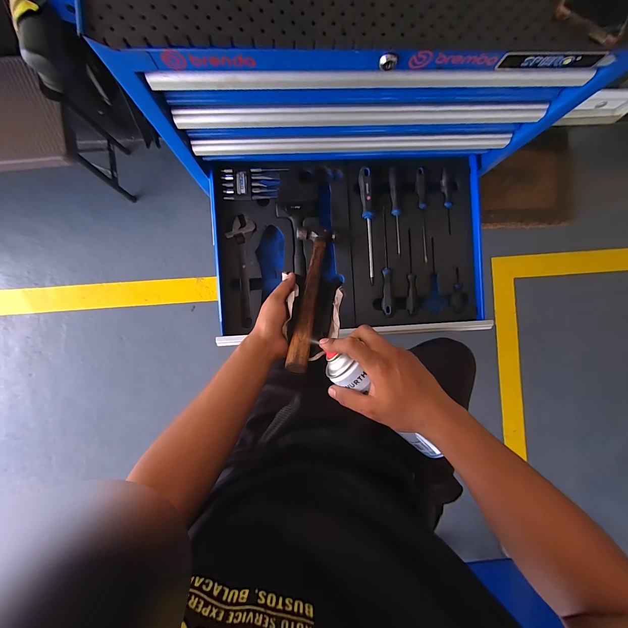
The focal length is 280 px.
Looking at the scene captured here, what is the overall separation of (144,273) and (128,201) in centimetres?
30.0

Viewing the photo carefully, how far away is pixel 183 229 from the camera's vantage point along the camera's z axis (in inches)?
50.99

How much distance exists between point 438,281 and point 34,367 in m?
1.607

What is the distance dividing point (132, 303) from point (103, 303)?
4.60 inches

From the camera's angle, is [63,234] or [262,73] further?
[63,234]

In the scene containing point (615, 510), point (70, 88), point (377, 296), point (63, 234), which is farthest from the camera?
point (615, 510)

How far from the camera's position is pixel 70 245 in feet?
3.879

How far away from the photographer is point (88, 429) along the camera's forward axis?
4.186 feet

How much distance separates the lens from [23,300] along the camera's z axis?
1.232 m

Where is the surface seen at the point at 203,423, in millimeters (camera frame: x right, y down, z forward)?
(-138, 136, 353)

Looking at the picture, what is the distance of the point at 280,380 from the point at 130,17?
52.2 centimetres

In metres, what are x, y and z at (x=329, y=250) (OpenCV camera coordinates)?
(0.035, -0.143, 0.641)

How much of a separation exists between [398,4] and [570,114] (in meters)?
1.593

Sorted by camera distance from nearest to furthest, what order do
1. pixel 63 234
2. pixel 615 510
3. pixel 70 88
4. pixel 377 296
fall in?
pixel 377 296
pixel 70 88
pixel 63 234
pixel 615 510

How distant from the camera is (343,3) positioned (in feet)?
1.011

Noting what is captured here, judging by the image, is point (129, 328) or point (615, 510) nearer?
point (129, 328)

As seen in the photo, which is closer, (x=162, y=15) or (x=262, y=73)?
(x=162, y=15)

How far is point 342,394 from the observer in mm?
349

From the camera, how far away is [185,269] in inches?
51.78

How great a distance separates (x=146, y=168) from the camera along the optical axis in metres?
1.204

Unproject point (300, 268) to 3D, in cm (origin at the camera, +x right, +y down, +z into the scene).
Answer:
(-3.0, -10.1, 63.1)

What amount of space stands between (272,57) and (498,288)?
1.382 meters

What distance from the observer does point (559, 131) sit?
1.331 metres
